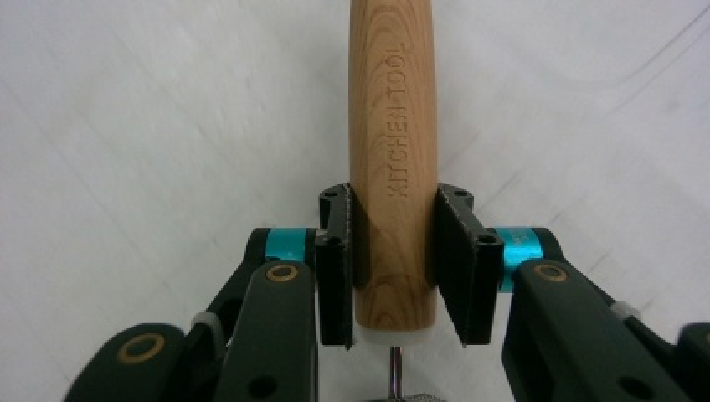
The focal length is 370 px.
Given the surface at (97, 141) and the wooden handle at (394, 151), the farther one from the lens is the surface at (97, 141).
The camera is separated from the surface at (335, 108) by 5.3 in.
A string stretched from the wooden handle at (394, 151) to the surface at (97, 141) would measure 4.8 in.
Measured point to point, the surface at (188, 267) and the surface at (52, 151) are 2.9 in apart.
